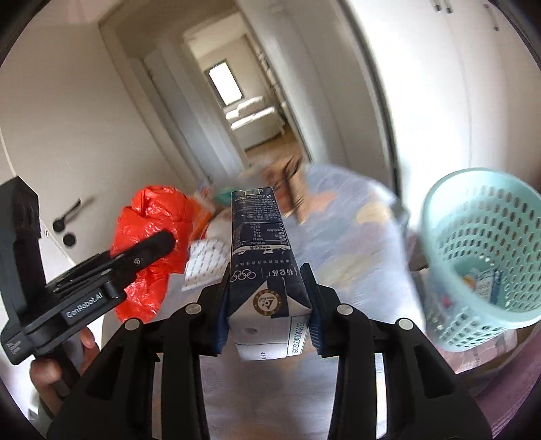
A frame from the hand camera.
Question: Find the distance between the point at (x=205, y=260) and the camera. In centimeters, please.
Answer: Around 29.3 cm

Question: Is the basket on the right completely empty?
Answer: No, something is inside it.

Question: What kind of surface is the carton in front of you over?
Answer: It is over a smooth, shiny grey surface that shows reflections.

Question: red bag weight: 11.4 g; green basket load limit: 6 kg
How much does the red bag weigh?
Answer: 11.4 g

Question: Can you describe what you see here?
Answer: A black gripper reaches toward a dark blue and white carton, with a crumpled red bag and other items behind it and a pale green perforated basket to the right.

